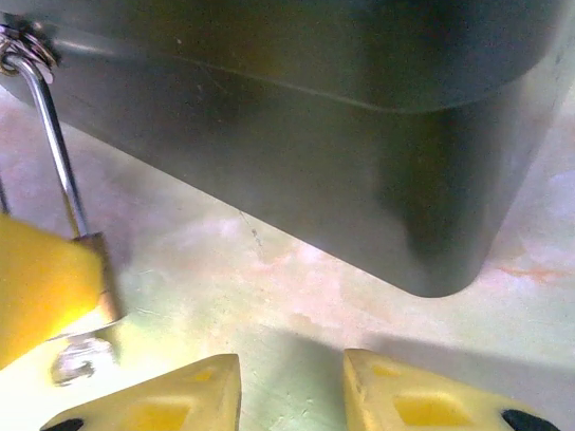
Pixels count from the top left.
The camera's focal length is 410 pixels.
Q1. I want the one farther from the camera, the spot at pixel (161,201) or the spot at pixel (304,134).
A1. the spot at pixel (161,201)

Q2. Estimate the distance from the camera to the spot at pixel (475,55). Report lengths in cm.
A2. 4.5 centimeters

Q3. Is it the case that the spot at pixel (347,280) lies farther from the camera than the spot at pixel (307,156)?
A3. yes

